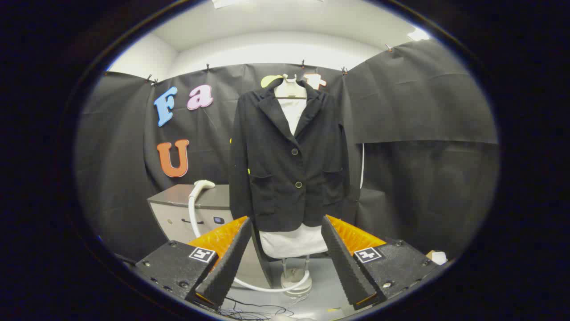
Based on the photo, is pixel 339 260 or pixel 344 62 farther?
pixel 344 62

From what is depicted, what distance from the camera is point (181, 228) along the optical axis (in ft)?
1.35

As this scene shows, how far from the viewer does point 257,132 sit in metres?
0.47

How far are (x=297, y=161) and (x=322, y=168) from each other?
92mm

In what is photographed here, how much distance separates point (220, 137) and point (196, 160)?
245 mm

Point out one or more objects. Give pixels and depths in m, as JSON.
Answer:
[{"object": "grey cabinet", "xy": [184, 211], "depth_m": 0.421}, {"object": "mannequin", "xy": [291, 104], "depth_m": 0.505}]

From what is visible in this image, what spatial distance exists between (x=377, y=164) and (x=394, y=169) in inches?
6.41

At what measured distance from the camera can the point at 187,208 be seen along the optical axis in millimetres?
426

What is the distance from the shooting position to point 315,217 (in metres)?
0.48

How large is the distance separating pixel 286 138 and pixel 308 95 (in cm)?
23.2

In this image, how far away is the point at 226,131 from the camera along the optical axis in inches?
33.12

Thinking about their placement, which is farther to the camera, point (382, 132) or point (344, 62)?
point (344, 62)

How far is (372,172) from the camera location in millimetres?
933

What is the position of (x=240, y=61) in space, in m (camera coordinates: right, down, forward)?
(-0.399, -0.952, 0.836)

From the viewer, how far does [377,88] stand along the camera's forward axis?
0.65 m

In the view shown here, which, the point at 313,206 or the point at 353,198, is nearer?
the point at 313,206

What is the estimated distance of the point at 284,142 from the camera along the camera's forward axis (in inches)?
18.85

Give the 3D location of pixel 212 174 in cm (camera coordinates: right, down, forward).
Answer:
(-50.3, 8.7, 84.2)
